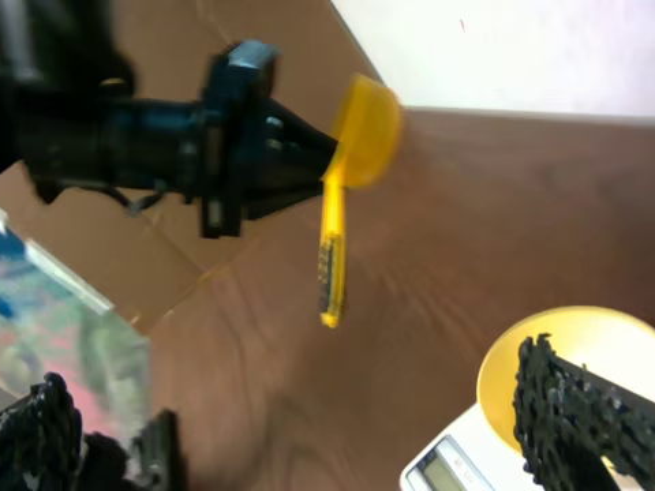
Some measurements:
I'm trying to aim at the scale at (470,461) — tell me the sideways and up/down shift. Reply in plain English.
The end effector points straight at the scale at (470,461) after shifting 0.153 m to the right and 0.237 m down.
If the end effector travels 0.4 m straight along where it's pointed, does it stop short of the glossy yellow scoop at (370,116)?
No
left or right of the jaws: the glossy yellow scoop at (370,116)
Reply in plain English.
Aligning the TCP with the glossy yellow scoop at (370,116) requires a shift to the right.
Give the up/down error between the gripper's forward axis and the glossy yellow scoop at (370,116), measured in the wrist camera view. Reply in plain English.
According to the wrist camera, the glossy yellow scoop at (370,116) sits relative to the claw's center line at 0.033 m up.
